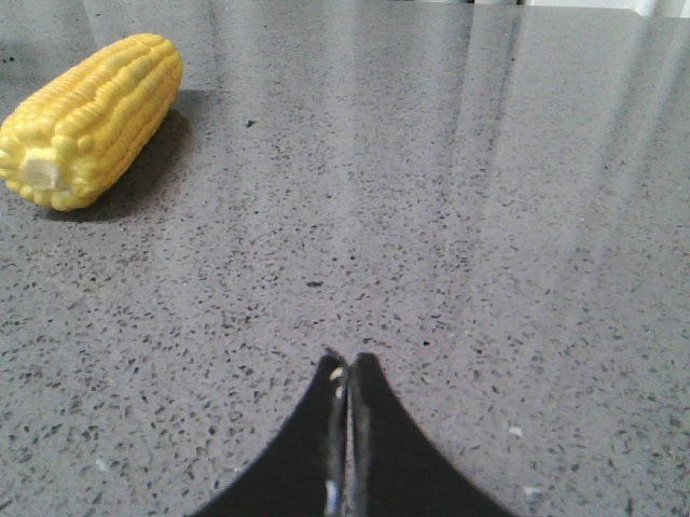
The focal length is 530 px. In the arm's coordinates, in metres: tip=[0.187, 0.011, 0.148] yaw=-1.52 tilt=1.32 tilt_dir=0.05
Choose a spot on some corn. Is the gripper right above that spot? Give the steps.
Corn: pixel (78, 134)
Where the gripper would land: (353, 493)
Error right in the image ≈ -0.110 m
Error up in the image ≈ 0.129 m
Image right, in the arm's axes = (cos(yaw), sin(yaw)) = (cos(-1.52), sin(-1.52)) = (0.051, -0.999)
Image up, in the arm's axes = (-sin(yaw), cos(yaw)) = (0.999, 0.051)
Move = error right × image right + error up × image up = -0.110 × (0.051, -0.999) + 0.129 × (0.999, 0.051) = (0.123, 0.116) m
Target = tip + move = (0.187, 0.011) + (0.123, 0.116) = (0.310, 0.127) m
Distance to move = √(0.123² + 0.116²) = 0.169 m
Lined up (within 0.02 m)? 0.169 ≥ 0.02, so no
